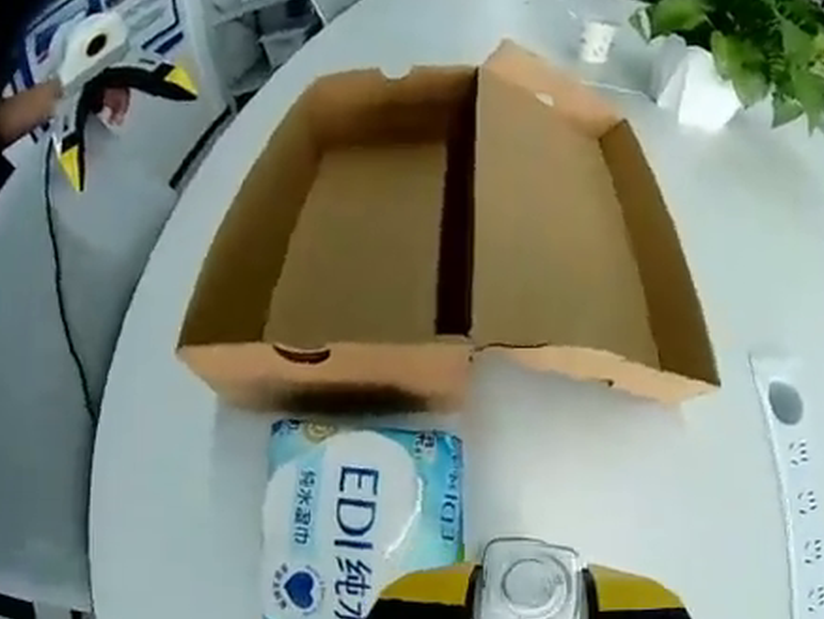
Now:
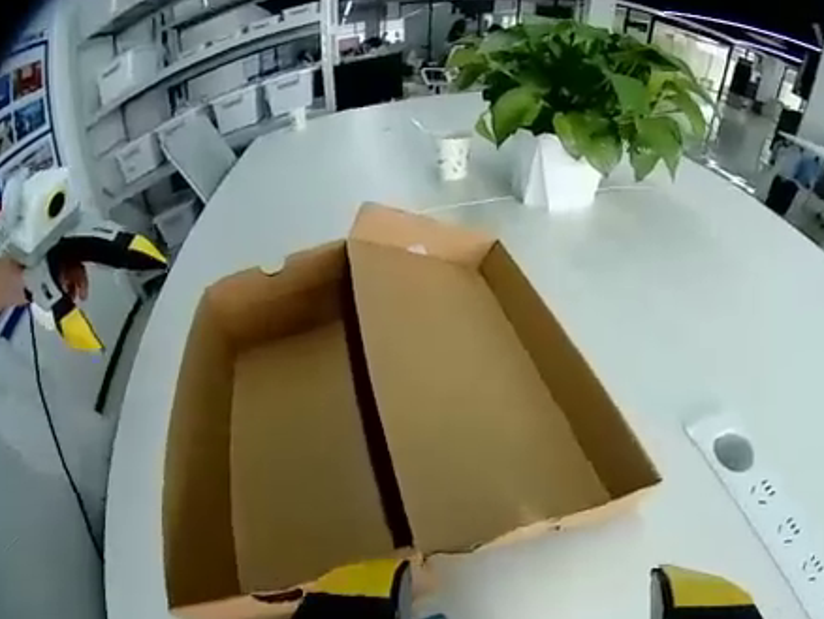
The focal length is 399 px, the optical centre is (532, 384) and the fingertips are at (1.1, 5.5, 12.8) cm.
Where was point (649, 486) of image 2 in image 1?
[706, 383]
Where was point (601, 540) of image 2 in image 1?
[640, 421]
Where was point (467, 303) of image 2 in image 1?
[581, 168]
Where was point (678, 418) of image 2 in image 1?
[747, 349]
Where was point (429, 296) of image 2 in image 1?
[547, 147]
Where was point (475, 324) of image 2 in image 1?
[585, 182]
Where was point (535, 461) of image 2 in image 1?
[606, 312]
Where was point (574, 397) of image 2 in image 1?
[660, 284]
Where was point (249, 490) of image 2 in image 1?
[301, 266]
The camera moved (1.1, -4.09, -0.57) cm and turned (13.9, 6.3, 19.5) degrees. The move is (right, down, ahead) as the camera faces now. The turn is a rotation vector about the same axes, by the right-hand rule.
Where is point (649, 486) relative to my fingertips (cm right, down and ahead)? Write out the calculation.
Match in image 1: (706, 383)
Lens distortion: too large to triangulate
Depth ≈ 25.1 cm
Right of the camera ≈ 7.8 cm
Down from the camera ≈ 6.8 cm
From the fingertips = (right, down, depth) - fingertips = (7.8, 6.8, 25.1) - (1.1, 5.5, 12.8) = (6.7, 1.3, 12.3) cm
Between the fingers? no
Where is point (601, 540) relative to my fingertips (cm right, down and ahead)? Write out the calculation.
Match in image 1: (640, 421)
Lens distortion: too large to triangulate
Depth ≈ 26.2 cm
Right of the camera ≈ 4.8 cm
Down from the camera ≈ 11.0 cm
From the fingertips = (right, down, depth) - fingertips = (4.8, 11.0, 26.2) - (1.1, 5.5, 12.8) = (3.7, 5.5, 13.4) cm
Between the fingers? no
